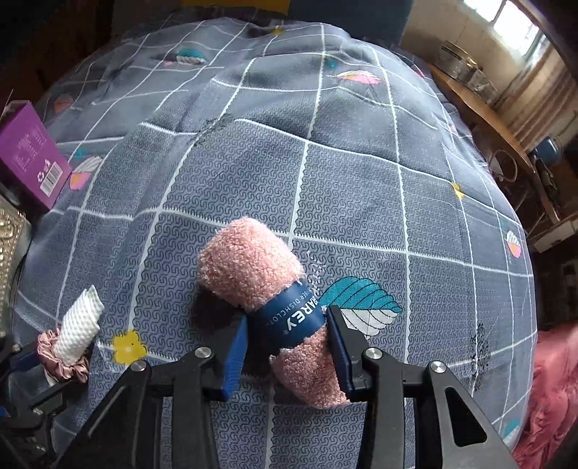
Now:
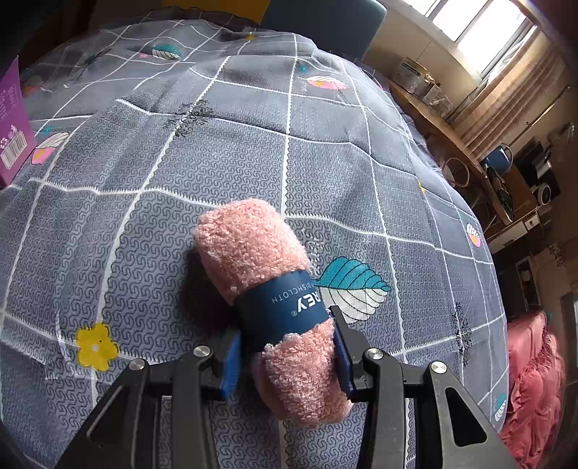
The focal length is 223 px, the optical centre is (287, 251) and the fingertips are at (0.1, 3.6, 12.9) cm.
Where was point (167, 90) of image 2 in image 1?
[190, 107]
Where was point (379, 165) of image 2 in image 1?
[410, 171]
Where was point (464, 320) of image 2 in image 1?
[485, 343]
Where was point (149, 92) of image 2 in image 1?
[171, 112]
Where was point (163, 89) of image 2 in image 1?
[186, 106]
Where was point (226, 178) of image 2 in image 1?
[240, 196]
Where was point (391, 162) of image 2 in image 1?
[425, 167]
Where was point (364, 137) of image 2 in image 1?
[390, 145]
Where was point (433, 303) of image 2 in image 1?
[449, 325]
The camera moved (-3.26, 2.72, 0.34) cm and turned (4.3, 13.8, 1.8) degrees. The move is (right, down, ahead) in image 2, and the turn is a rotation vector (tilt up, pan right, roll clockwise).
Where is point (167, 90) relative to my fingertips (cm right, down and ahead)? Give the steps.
Match in image 1: (190, 107)
Lens distortion: too large to triangulate
Depth ≈ 17.5 cm
Right of the camera ≈ -13.7 cm
Down from the camera ≈ -18.4 cm
From the fingertips = (right, down, depth) - fingertips = (-13.7, -18.4, 17.5) - (0.1, 3.6, 12.9) = (-13.8, -22.0, 4.6) cm
If I closed now, would that point be between the fingertips? no
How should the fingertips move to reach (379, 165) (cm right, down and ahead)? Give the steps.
Match in image 1: (410, 171)
Lens distortion: too large to triangulate
Depth ≈ 24.6 cm
Right of the camera ≈ 11.5 cm
Down from the camera ≈ -10.8 cm
From the fingertips = (right, down, depth) - fingertips = (11.5, -10.8, 24.6) - (0.1, 3.6, 12.9) = (11.4, -14.4, 11.7) cm
If I closed now, would that point be between the fingertips? no
